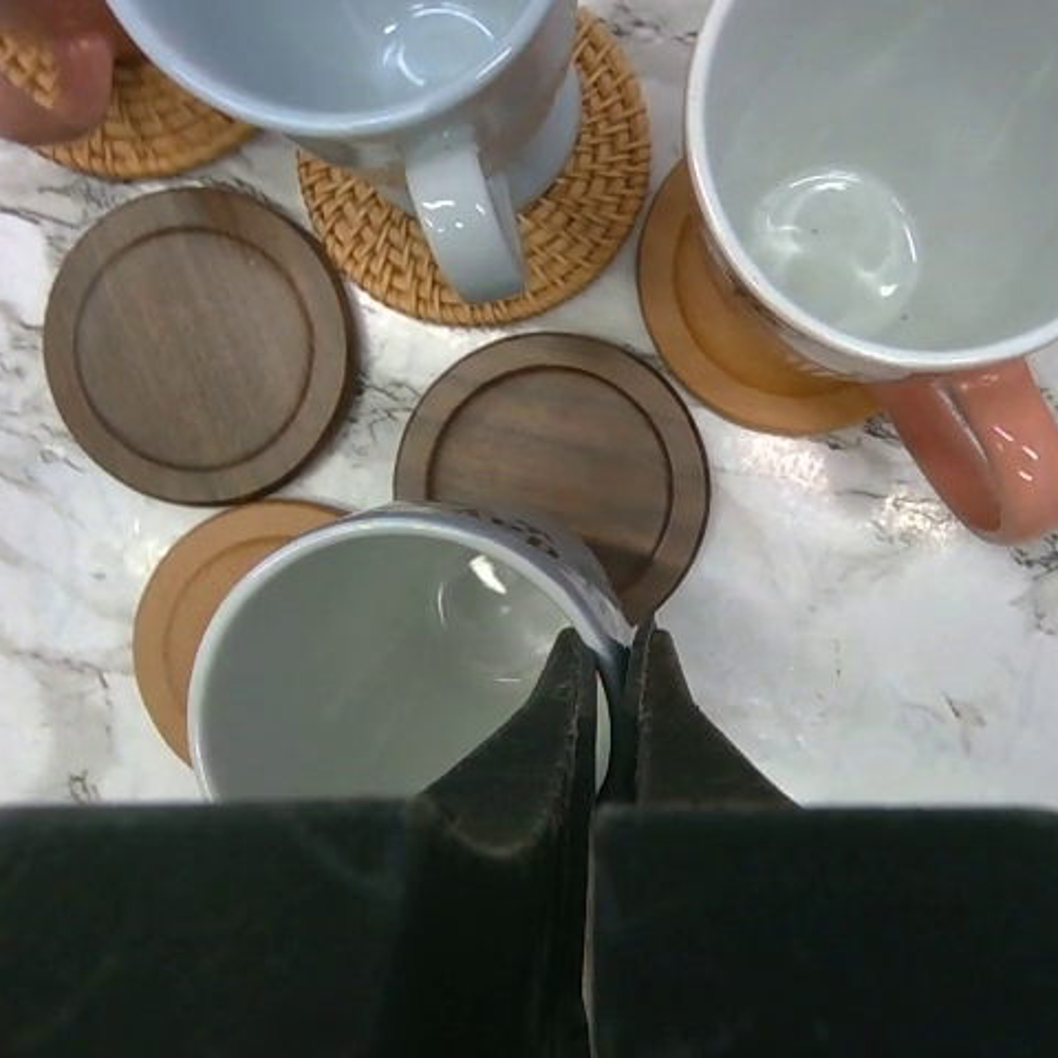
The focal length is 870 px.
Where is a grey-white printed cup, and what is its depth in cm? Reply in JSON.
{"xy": [391, 638], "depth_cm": 17.6}
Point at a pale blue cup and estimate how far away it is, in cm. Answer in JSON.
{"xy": [439, 98], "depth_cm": 14.4}
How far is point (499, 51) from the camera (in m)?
0.144
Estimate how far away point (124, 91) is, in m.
0.238
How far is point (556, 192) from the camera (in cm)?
24.0
